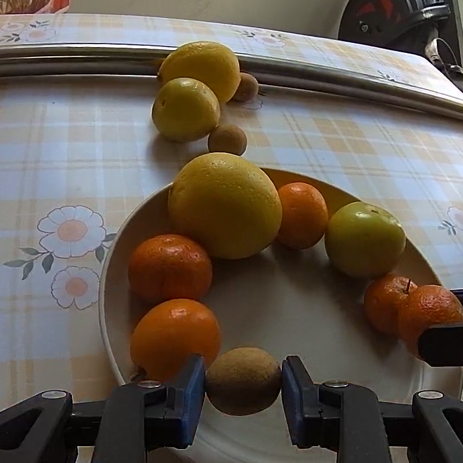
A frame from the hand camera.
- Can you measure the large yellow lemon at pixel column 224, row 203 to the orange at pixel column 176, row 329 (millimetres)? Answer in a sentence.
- The distance of the large yellow lemon at pixel column 224, row 203 from the orange at pixel column 176, row 329 is about 68 millimetres.
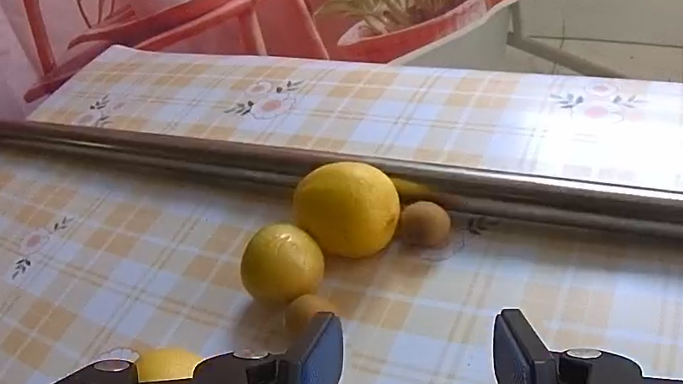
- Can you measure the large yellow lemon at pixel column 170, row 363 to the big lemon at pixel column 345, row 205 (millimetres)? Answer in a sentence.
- The distance of the large yellow lemon at pixel column 170, row 363 from the big lemon at pixel column 345, row 205 is about 130 millimetres.
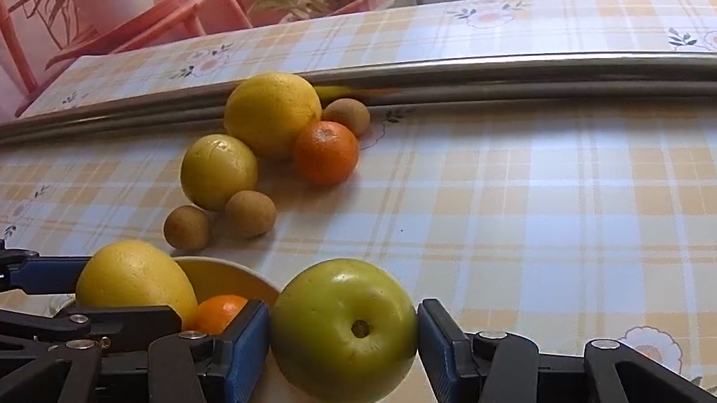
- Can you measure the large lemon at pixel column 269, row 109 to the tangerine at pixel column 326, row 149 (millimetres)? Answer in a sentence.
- The distance of the large lemon at pixel column 269, row 109 from the tangerine at pixel column 326, row 149 is about 45 millimetres.
